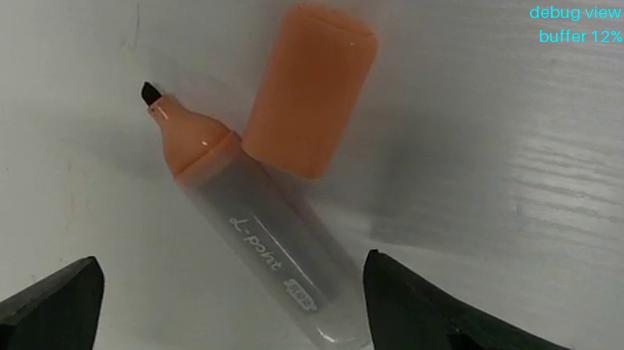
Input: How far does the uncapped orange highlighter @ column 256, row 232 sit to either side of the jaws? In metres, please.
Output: Right by 0.007 m
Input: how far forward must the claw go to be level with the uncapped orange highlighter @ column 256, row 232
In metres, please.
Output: 0.013 m
